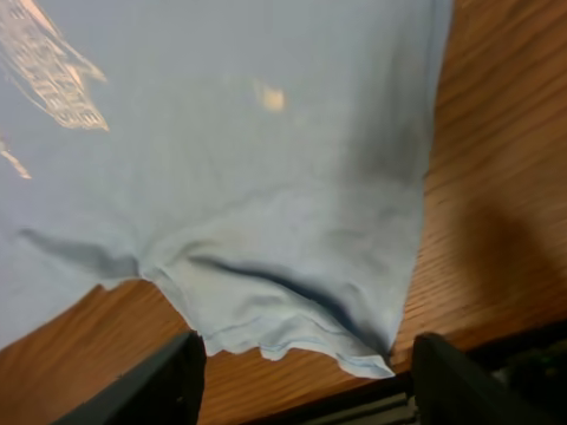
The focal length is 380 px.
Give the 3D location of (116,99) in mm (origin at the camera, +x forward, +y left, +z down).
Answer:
(254, 108, -73)

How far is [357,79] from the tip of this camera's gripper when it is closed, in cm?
16.6

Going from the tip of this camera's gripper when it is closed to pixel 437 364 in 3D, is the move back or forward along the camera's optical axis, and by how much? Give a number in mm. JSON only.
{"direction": "back", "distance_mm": 19}

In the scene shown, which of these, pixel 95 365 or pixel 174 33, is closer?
pixel 174 33

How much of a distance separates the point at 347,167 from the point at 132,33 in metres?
0.151

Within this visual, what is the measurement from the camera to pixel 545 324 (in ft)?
0.787

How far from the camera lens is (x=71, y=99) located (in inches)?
10.29

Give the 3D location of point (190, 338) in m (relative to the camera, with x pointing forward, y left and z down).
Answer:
(0.088, 0.021, 0.028)

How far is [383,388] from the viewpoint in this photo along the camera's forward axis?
30.0 centimetres

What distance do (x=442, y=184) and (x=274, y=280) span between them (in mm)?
138

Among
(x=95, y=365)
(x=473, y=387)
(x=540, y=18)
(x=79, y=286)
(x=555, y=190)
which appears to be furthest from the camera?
(x=95, y=365)

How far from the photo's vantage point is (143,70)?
240 millimetres

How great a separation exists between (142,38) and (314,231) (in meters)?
0.161

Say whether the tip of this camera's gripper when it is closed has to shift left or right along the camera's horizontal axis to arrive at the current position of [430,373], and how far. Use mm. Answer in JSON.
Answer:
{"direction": "right", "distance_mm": 26}

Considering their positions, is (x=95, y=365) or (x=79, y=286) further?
(x=95, y=365)

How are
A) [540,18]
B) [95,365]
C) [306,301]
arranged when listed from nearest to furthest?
[540,18] → [306,301] → [95,365]

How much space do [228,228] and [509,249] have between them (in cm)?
19.0

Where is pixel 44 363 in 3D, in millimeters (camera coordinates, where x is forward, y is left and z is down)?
(411, 247, 156)

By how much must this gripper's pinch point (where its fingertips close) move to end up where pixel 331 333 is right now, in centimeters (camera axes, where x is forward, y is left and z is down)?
(17.7, -2.9, 5.2)

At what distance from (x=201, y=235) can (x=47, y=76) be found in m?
0.144

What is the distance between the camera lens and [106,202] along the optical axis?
293mm

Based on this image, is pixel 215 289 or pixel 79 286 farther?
pixel 79 286

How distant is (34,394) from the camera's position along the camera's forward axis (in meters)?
0.442

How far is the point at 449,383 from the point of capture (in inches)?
2.74

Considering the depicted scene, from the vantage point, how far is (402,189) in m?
0.236

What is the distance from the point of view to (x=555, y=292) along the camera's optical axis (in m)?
0.244

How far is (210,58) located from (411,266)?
185 millimetres
